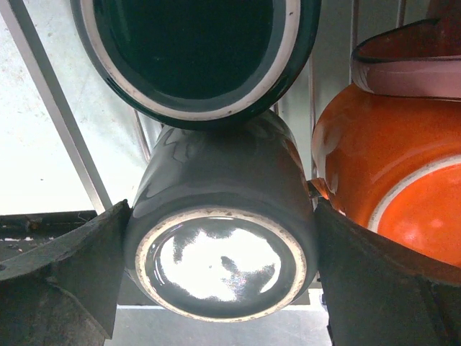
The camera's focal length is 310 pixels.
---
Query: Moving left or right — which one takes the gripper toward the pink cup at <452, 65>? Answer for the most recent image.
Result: right
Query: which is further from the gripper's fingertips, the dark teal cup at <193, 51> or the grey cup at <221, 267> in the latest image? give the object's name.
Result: dark teal cup
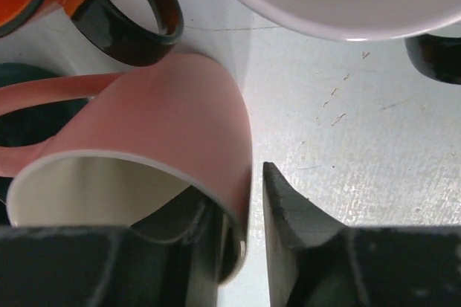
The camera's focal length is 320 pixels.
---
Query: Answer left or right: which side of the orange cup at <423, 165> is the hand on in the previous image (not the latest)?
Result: left
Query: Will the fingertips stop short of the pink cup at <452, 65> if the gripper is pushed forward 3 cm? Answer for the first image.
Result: no
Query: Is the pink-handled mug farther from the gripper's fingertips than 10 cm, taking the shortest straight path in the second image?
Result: no
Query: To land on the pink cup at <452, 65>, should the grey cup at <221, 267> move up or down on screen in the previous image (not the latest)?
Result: up
